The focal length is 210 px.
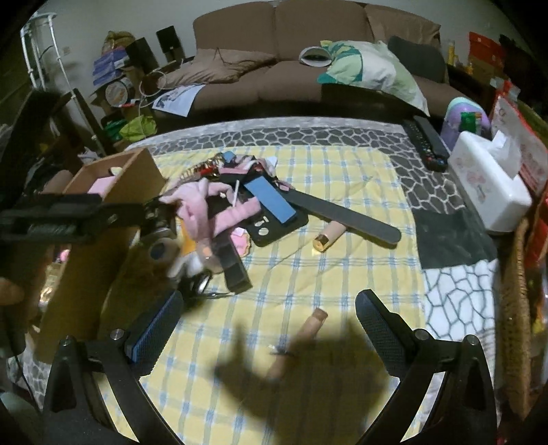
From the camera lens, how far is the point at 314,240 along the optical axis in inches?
9.28

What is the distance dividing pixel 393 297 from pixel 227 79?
3.369 ft

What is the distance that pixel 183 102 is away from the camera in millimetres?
851

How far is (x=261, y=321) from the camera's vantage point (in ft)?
0.652

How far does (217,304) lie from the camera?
0.215 meters

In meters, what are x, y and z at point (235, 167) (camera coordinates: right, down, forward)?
(-0.050, -0.087, 0.300)

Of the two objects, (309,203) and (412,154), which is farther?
(412,154)

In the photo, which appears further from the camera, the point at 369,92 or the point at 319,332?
the point at 369,92

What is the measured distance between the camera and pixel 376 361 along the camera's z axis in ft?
0.502

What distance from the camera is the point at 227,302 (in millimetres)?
215

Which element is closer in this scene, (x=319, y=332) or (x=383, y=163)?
(x=319, y=332)

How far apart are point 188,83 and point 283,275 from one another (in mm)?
1108

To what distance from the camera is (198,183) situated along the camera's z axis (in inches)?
10.50

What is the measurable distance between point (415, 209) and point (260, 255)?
230 millimetres

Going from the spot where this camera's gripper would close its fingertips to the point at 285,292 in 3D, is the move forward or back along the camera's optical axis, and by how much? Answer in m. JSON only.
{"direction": "forward", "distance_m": 0.085}

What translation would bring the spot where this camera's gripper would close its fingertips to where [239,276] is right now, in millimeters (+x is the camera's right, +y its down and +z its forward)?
(-31, 13, 77)

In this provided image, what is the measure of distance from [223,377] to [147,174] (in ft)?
1.044

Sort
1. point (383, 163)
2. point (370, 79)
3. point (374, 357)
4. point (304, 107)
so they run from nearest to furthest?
1. point (374, 357)
2. point (383, 163)
3. point (370, 79)
4. point (304, 107)

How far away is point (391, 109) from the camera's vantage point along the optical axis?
69.1cm

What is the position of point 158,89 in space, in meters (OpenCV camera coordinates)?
(-0.629, -0.787, 0.888)

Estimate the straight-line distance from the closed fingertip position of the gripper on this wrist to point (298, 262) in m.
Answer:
0.109

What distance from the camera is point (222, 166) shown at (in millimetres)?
301

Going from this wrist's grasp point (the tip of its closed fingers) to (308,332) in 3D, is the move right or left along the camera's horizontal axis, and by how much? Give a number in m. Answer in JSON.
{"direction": "right", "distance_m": 0.036}

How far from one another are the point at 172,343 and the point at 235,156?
10.99 inches

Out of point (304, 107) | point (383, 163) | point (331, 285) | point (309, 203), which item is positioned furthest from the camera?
point (304, 107)

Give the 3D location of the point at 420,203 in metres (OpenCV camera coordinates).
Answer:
(0.229, -0.035, 0.258)

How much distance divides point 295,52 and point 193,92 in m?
0.717
